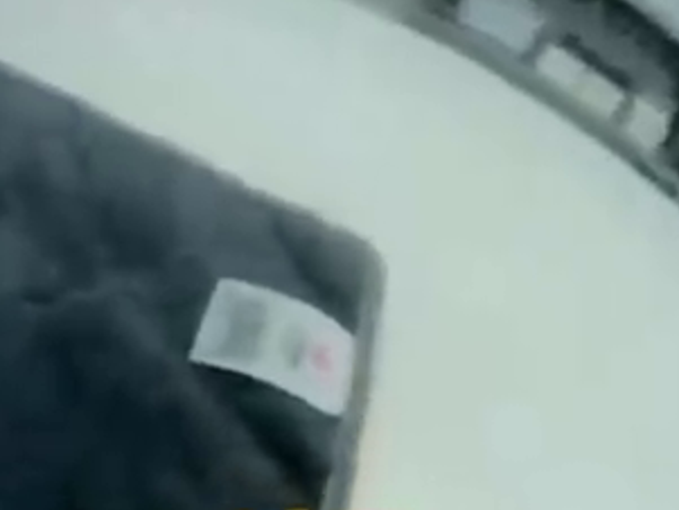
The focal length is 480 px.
Query: I'd like the real length of the white label at (267, 335), please. I need it in inches. Round it. Leave out the unit.
Result: 2
Query: How far does the camera sit from the white label at (267, 335) in inches? Round it. Leave out the unit.
Result: 6
